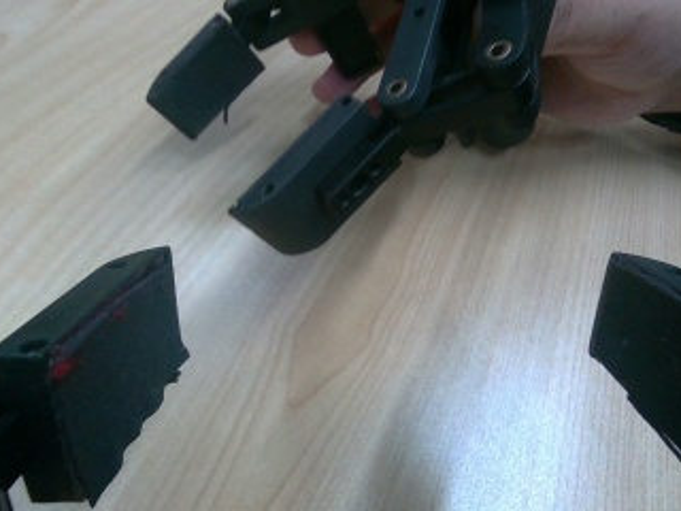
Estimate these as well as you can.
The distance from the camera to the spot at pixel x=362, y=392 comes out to 14.4 centimeters.
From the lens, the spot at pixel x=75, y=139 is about 19.6 centimeters away.
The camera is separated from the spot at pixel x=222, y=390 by 14.0 centimeters.
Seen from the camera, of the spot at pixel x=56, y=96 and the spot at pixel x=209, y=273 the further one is the spot at pixel x=56, y=96.
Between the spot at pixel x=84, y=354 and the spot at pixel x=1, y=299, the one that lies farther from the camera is the spot at pixel x=1, y=299.
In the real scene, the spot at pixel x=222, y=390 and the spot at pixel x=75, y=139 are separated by 13.2 centimeters, point to point.
